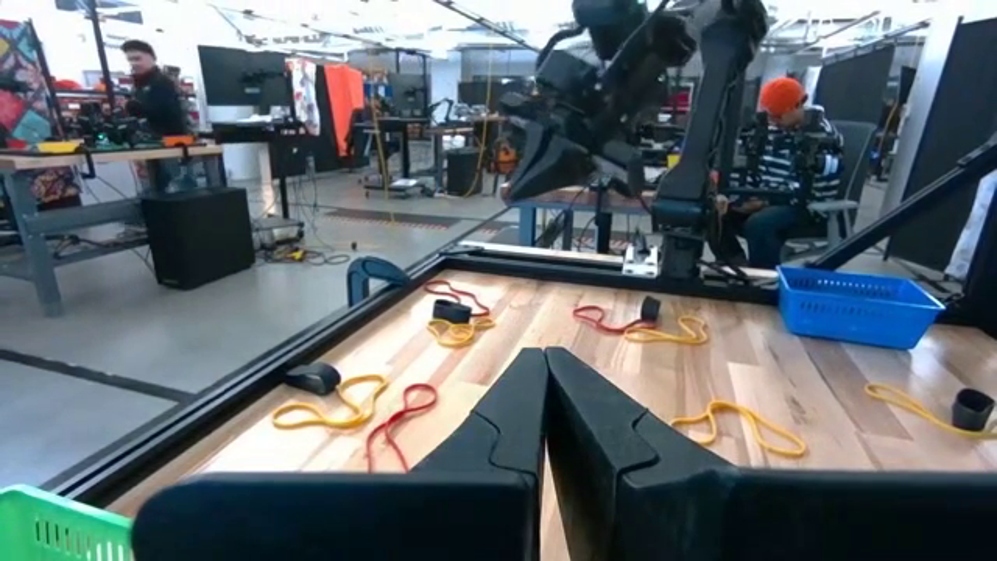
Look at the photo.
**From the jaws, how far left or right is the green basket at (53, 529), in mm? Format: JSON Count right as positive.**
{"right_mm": -233}

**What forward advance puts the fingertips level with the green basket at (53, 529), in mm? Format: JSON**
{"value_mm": 95}

